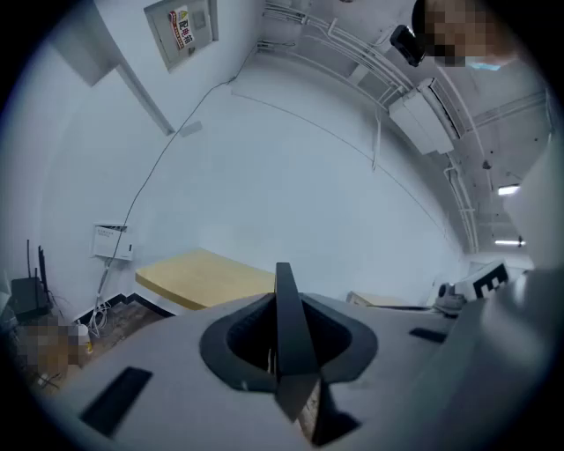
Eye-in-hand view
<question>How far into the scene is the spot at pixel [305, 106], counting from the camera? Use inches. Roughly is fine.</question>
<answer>Its depth is about 42 in.</answer>
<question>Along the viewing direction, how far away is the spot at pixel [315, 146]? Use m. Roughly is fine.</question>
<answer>1.09 m.</answer>
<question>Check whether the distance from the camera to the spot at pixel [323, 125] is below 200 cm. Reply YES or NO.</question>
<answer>YES</answer>
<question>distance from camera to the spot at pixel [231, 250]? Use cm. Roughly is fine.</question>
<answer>Approximately 93 cm.</answer>
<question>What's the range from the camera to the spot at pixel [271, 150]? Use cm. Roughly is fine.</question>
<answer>About 100 cm from the camera.</answer>
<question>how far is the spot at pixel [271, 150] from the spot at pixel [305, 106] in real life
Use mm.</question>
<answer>My estimate is 686 mm.</answer>
